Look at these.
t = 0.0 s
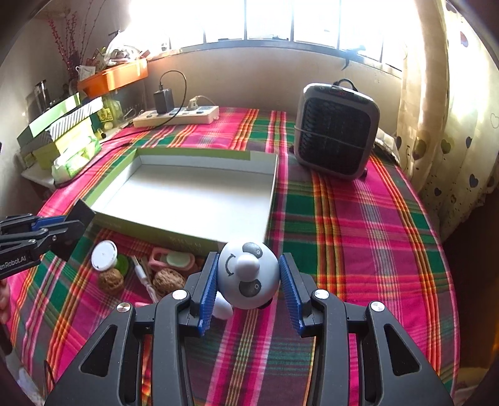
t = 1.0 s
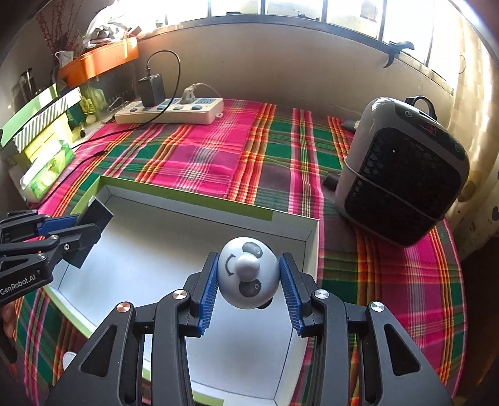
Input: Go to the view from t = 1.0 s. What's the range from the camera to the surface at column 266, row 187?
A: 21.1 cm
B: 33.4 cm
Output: A
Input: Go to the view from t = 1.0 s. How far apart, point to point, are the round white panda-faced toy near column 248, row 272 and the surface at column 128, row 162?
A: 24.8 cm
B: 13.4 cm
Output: A
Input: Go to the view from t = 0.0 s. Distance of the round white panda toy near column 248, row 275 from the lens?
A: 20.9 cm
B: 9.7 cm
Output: B
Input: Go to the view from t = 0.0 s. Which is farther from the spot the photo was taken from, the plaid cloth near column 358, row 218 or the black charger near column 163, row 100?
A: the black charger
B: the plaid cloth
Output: A
